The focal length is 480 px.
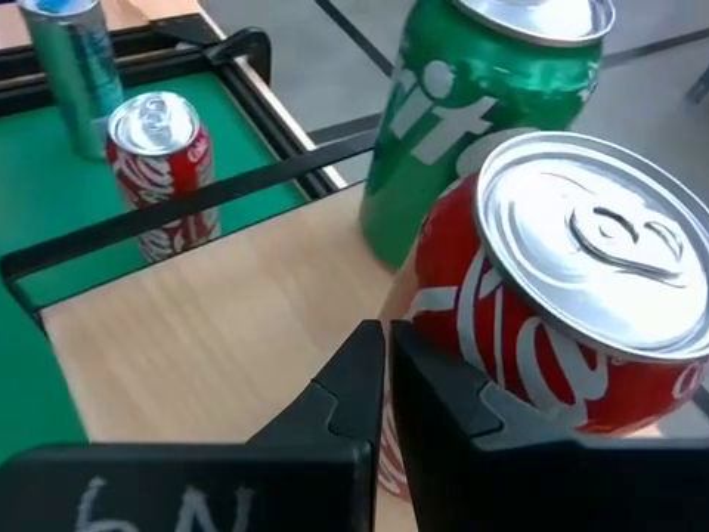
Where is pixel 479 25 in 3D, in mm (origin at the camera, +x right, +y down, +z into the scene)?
(35, -68, 134)

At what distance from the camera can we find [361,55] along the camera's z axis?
2070 mm

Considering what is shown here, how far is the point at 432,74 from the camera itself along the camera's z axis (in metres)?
0.15

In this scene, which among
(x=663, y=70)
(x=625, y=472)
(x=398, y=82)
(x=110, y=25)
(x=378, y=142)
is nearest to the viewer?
(x=625, y=472)

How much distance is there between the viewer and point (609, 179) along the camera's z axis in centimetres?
11.4

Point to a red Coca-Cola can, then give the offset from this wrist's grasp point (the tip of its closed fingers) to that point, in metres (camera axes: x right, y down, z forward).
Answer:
(562, 296), offset (0.029, -0.012, -0.021)

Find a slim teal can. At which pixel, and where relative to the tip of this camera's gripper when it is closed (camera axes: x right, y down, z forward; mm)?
[79,74], offset (-218, -162, 246)

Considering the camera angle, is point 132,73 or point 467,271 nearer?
point 467,271

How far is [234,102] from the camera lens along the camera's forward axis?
0.49 metres

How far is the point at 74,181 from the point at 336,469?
0.45 metres

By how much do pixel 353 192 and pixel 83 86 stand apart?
259 millimetres

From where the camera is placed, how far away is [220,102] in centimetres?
49.0

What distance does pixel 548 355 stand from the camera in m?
0.09

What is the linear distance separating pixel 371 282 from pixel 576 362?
0.14 metres

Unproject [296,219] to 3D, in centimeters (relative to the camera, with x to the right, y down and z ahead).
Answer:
(-2.9, -2.3, 23.5)

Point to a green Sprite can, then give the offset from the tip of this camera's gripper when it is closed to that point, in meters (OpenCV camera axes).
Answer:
[479,110], offset (0.028, -0.064, 0.034)

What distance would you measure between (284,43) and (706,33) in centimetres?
252.9

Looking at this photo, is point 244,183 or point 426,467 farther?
point 244,183

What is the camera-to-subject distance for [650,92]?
2.32 metres

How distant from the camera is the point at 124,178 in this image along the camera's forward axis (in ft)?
0.94
